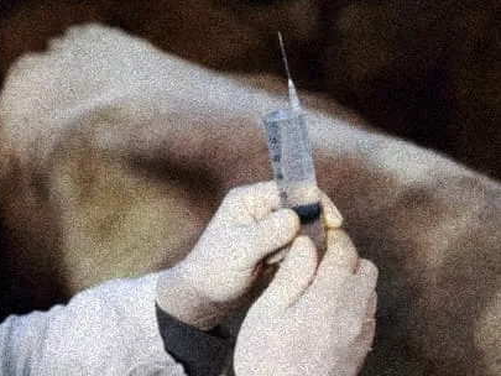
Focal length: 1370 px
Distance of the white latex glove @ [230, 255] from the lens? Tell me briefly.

74.8 cm from the camera.

